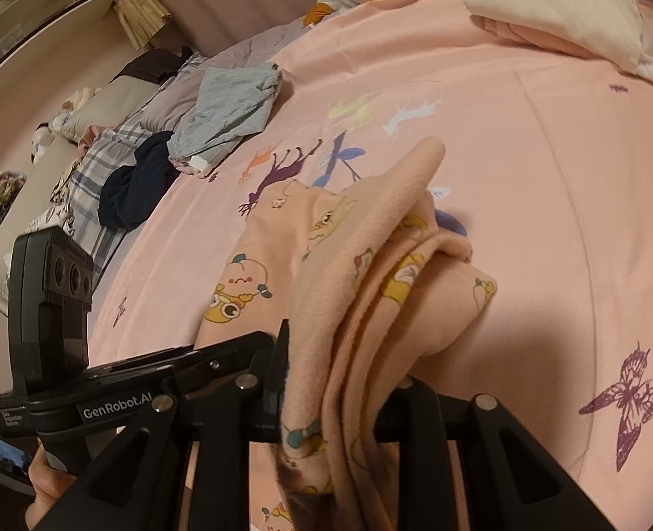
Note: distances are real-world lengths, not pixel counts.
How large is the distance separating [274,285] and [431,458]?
135 millimetres

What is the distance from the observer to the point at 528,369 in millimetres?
96

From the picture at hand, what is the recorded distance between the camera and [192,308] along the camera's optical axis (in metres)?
0.259

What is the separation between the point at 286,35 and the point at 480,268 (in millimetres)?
1130

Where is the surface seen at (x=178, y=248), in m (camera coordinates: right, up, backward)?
(-0.212, 0.024, -0.357)

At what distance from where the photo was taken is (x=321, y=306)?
0.070 metres

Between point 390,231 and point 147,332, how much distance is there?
13.02 inches

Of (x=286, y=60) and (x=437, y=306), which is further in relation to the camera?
(x=286, y=60)

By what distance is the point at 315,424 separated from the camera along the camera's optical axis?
6.6 centimetres

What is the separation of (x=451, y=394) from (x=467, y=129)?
0.205 meters

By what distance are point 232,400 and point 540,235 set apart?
16.6cm

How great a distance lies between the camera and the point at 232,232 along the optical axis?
29.8 centimetres

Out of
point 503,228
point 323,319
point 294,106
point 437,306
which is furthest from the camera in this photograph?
point 294,106

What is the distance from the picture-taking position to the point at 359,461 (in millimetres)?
68

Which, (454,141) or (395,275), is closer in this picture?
(395,275)

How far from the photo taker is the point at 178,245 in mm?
361

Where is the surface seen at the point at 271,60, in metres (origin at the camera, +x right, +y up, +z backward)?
(-0.117, 0.434, -0.464)

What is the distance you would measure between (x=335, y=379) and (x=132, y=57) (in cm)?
180.9

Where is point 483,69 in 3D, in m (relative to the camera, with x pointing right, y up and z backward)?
(0.185, 0.227, -0.225)

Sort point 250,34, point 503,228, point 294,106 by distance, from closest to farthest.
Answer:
point 503,228 < point 294,106 < point 250,34

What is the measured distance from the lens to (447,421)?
6.7cm

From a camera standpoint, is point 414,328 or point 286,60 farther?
point 286,60

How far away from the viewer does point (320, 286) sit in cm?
7.1
